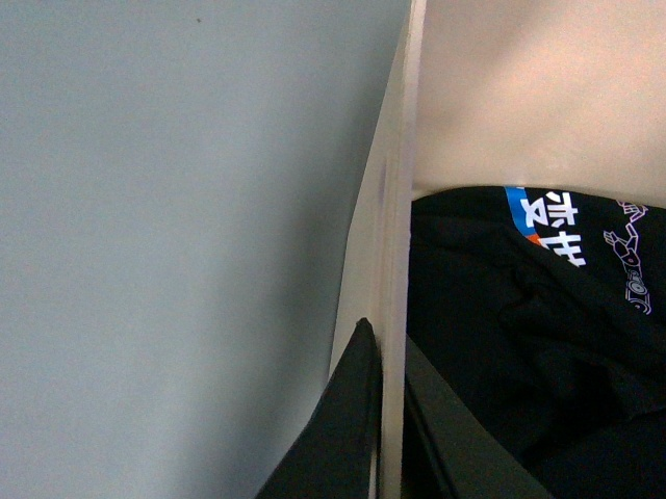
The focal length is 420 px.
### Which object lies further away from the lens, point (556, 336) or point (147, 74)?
Point (147, 74)

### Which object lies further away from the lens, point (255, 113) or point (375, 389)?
Point (255, 113)

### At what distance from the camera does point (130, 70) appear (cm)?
34.1 cm

